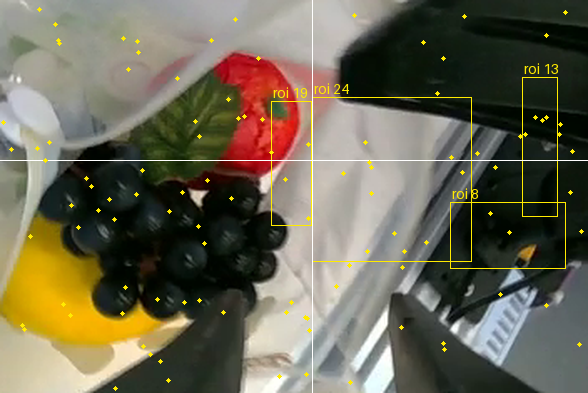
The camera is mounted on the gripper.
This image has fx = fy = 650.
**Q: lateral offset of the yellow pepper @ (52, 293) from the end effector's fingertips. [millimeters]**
From here, 107 mm left.

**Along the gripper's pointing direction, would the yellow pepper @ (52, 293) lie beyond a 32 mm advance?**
Yes.

